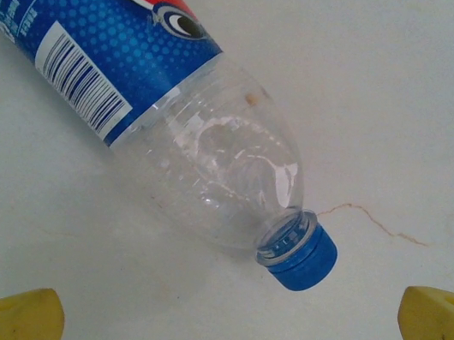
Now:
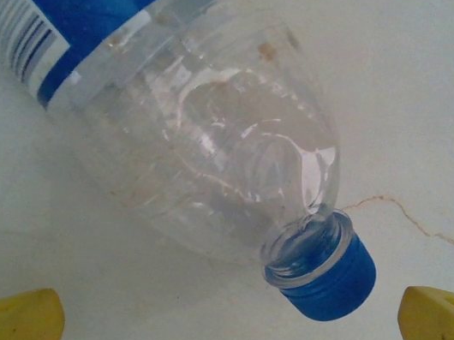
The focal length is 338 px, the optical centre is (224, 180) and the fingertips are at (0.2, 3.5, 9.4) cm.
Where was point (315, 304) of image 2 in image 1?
[292, 276]
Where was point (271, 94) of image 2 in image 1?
[252, 131]
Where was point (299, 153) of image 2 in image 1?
[273, 168]
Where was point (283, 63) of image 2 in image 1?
[260, 111]
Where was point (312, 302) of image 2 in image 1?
[289, 275]
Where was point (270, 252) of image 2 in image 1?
[259, 239]
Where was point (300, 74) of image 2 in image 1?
[270, 117]
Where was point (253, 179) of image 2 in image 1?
[243, 185]
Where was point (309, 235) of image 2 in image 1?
[286, 226]
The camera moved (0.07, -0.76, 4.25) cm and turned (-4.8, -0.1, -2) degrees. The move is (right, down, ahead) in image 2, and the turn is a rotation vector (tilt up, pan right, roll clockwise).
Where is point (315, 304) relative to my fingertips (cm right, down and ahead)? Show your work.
Match in image 1: (292, 276)
Lens distortion: small
With the camera's turn undone = (292, 276) rotated by (4.8, 0.1, 2) degrees = (288, 248)
Parallax in y = 248 - 304 = -56 px
Pixels from centre = 248 - 180 = 68 px
Depth = (focal length × move down - pixels from centre × move ahead) / parallax = (338 × (-0.76) - 68 × 4.25) / (-56) = (-256.88 - 289) / (-56) = -545.88 / (-56) = 9.7 cm
Right of the camera = (x - centre x) × depth / focal length = (315 - 224) × 9.7 / 338 = 2.6 cm
Down from the camera = (y - centre y) × depth / focal length = (304 - 180) × 9.7 / 338 = 3.6 cm
From the fingertips = (right, down, depth) - fingertips = (2.6, 3.6, 9.7) - (0.2, 3.5, 9.4) = (2.4, 0.1, 0.3) cm
Between the fingers? maybe
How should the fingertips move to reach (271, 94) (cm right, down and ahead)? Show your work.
Match in image 1: (252, 131)
Lens distortion: small
With the camera's turn undone = (252, 131) rotated by (4.8, 0.1, 2) degrees = (255, 103)
Parallax in x = 255 - 271 = -16 px
Pixels from centre = 255 - 224 = 31 px
Depth = (focal length × move right - pixels from centre × move ahead) / parallax = (338 × 0.07 - 31 × 4.25) / (-16) = (23.66 - 131.75) / (-16) = -108.09 / (-16) = 6.8 cm
Right of the camera = (x - centre x) × depth / focal length = (271 - 224) × 6.8 / 338 = 0.9 cm
Down from the camera = (y - centre y) × depth / focal length = (94 - 180) × 6.8 / 338 = -1.7 cm
From the fingertips = (right, down, depth) - fingertips = (0.9, -1.7, 6.8) - (0.2, 3.5, 9.4) = (0.7, -5.2, -2.6) cm
Between the fingers? no
